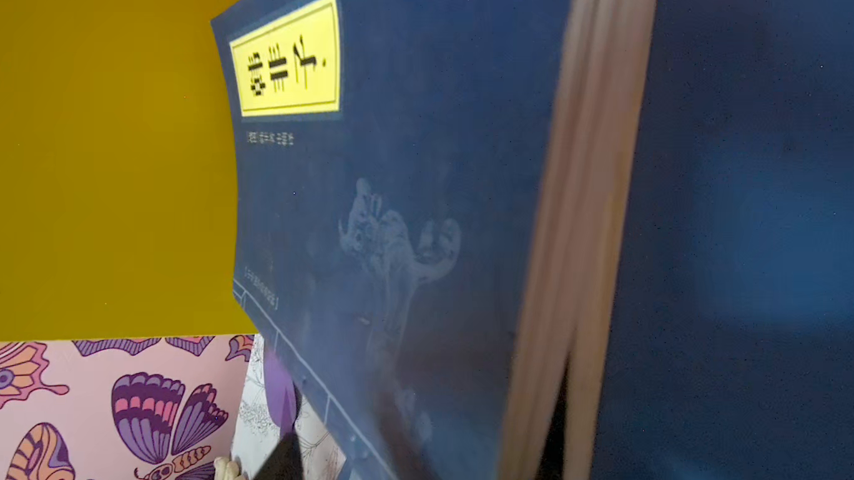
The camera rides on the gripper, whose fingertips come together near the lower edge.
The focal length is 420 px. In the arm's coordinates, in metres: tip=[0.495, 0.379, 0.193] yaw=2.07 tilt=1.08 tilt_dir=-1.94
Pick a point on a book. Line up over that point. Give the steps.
Book: at (436, 58)
Going straight down, the gripper lands at: (489, 437)
Gap right in the picture ≈ 0.030 m (measured parallel to the ground, though from here the point appears left of the landing spot)
Gap up in the picture ≈ 0.074 m
Picture right, in the arm's axes = (cos(yaw), sin(yaw)) = (cos(2.07), sin(2.07)) = (-0.479, 0.878)
Picture up, in the arm's axes = (-sin(yaw), cos(yaw)) = (-0.878, -0.479)
Move = gap right × picture right + gap up × picture up = 0.030 × (-0.479, 0.878) + 0.074 × (-0.878, -0.479) = (-0.079, -0.009) m
Target = tip + move = (0.495, 0.379) + (-0.079, -0.009) = (0.416, 0.370) m
Length of the move = √((-0.079)² + (-0.009)²) = 0.080 m
Already lined up (within 0.02 m)? 0.080 ≥ 0.02, so no
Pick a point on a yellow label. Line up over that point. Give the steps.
Yellow label: at (286, 58)
Going straight down, the gripper lands at: (489, 437)
Gap right in the picture ≈ -0.043 m
Gap up in the picture ≈ 0.112 m
Picture right, in the arm's axes = (cos(yaw), sin(yaw)) = (cos(2.07), sin(2.07)) = (-0.479, 0.878)
Picture up, in the arm's axes = (-sin(yaw), cos(yaw)) = (-0.878, -0.479)
Move = gap right × picture right + gap up × picture up = -0.043 × (-0.479, 0.878) + 0.112 × (-0.878, -0.479) = (-0.078, -0.091) m
Target = tip + move = (0.495, 0.379) + (-0.078, -0.091) = (0.417, 0.288) m
Length of the move = √((-0.078)² + (-0.091)²) = 0.120 m
Already lined up (within 0.02 m)? 0.120 ≥ 0.02, so no
